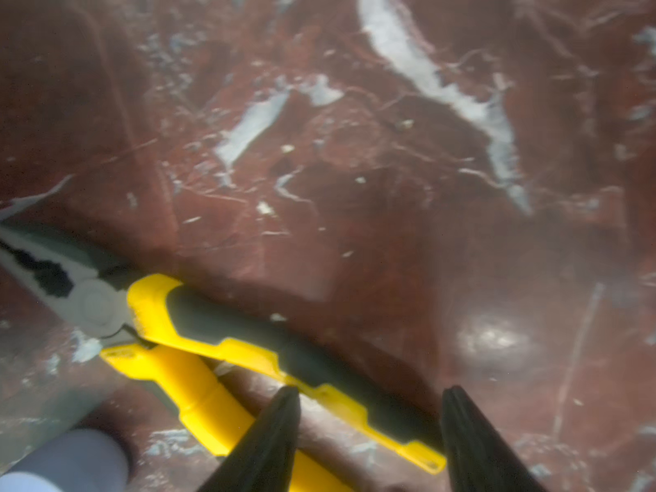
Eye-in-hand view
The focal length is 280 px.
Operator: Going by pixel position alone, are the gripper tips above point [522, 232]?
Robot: No
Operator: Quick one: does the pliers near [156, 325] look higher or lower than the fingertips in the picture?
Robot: Higher
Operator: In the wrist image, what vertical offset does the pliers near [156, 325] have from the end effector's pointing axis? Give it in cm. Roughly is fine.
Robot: Up: 2 centimeters
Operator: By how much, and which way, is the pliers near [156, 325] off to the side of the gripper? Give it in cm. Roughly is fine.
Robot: Left: 7 centimeters
